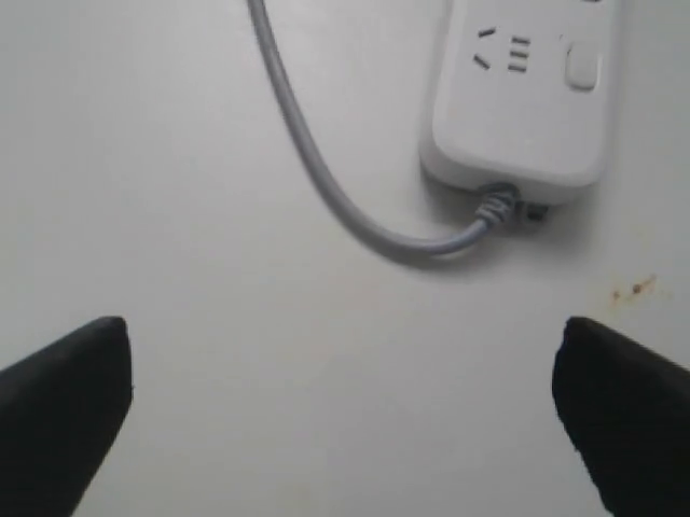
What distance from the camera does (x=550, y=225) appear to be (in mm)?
223

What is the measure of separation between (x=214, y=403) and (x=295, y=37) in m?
0.165

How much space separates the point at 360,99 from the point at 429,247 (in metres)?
0.078

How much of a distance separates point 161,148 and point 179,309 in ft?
0.232

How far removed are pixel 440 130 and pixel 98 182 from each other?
0.142 metres

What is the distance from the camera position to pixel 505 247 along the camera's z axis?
21.9 centimetres

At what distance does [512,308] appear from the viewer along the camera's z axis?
0.699ft

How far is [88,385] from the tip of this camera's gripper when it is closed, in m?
0.053

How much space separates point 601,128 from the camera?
20.5cm

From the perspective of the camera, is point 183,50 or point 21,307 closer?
point 21,307

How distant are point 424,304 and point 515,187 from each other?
5.7cm

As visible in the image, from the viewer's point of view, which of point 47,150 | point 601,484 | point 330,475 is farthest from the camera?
point 47,150

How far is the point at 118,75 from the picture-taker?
0.240 m

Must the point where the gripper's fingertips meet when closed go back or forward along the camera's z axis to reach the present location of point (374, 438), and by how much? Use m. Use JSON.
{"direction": "forward", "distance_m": 0.079}

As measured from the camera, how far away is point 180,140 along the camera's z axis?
23.0 cm

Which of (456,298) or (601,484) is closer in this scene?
(601,484)

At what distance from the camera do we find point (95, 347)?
10.3 cm

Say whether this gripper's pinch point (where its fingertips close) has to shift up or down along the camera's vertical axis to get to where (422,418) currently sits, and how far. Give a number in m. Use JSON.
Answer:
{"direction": "down", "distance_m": 0.038}

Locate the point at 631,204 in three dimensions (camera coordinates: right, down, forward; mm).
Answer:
(123, -13, 228)

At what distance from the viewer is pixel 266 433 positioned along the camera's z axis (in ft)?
0.652

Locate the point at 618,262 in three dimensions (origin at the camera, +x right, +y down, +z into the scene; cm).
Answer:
(11.3, 1.1, 22.0)

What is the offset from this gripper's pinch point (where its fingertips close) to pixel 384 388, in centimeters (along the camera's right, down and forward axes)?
(1.4, 2.7, 8.4)

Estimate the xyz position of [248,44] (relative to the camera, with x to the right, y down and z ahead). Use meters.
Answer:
(-0.044, -0.088, 0.246)

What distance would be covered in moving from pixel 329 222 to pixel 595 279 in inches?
4.37

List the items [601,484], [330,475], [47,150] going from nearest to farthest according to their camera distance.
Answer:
[601,484] < [330,475] < [47,150]

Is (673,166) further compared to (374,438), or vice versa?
(673,166)

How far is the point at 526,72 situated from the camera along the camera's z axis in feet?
0.690
